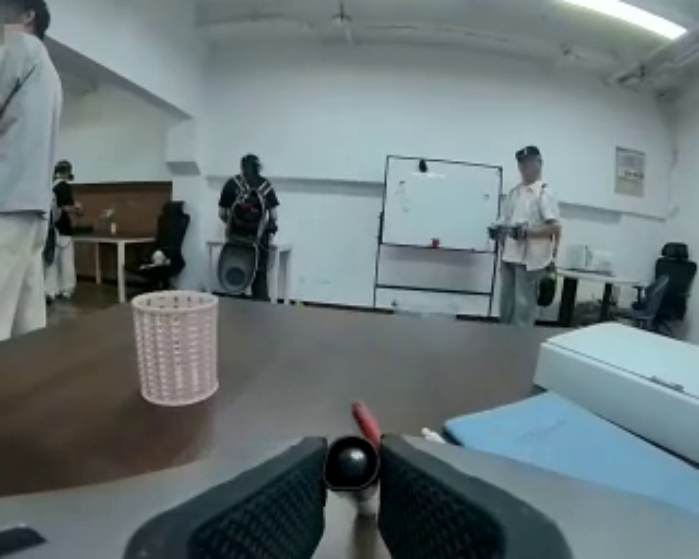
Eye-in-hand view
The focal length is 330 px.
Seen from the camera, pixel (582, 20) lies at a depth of 229 centimetres.
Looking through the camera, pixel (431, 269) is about 327 centimetres away.
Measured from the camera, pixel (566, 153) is 302 centimetres away.
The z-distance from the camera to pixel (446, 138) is 314 centimetres.
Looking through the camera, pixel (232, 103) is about 331 centimetres away.
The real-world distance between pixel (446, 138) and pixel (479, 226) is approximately 96 centimetres.
